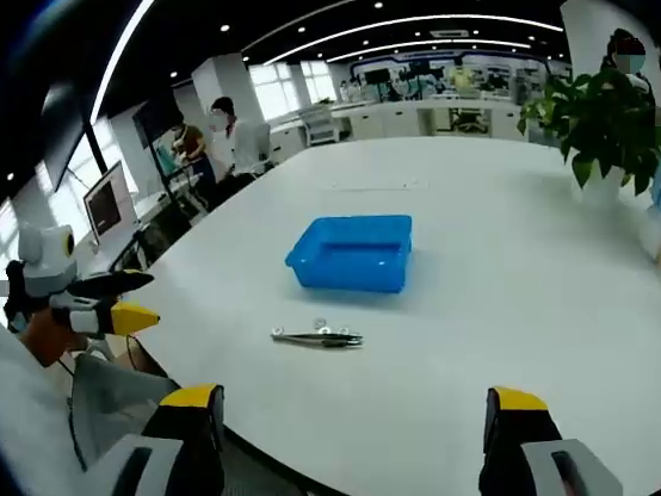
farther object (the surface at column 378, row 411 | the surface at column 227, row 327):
the surface at column 227, row 327
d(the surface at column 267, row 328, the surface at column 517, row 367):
0.316 meters
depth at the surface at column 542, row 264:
0.276 meters
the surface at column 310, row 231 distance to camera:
0.417 meters
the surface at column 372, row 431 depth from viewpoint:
0.187 meters
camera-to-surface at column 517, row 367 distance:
0.185 meters
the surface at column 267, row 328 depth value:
0.332 meters
